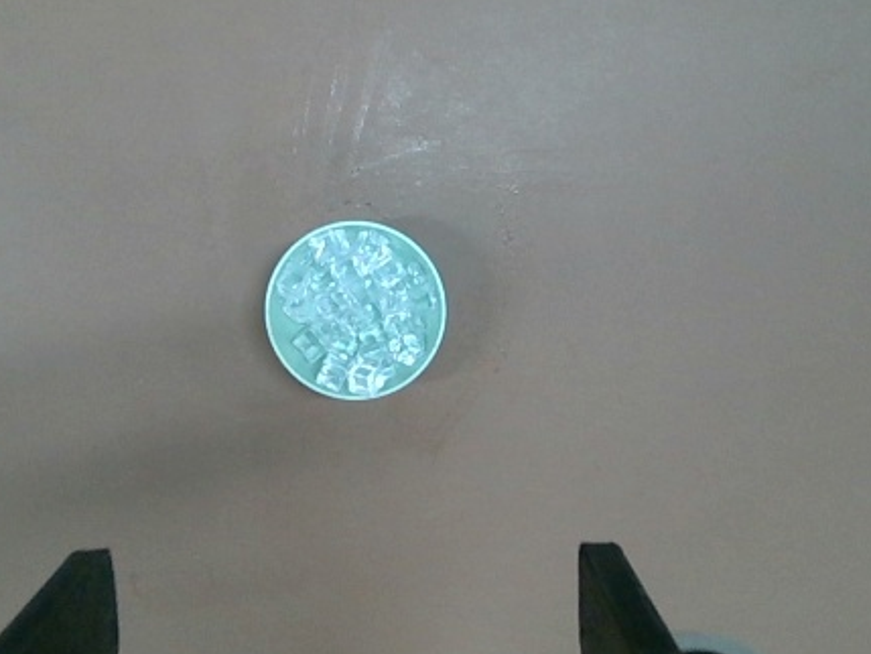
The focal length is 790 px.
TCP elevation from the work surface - 47.3 centimeters.
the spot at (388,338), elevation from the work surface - 3.7 centimeters.
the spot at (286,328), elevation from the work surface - 4.5 centimeters.
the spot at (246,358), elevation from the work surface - 0.0 centimeters.
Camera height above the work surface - 63.0 centimeters.
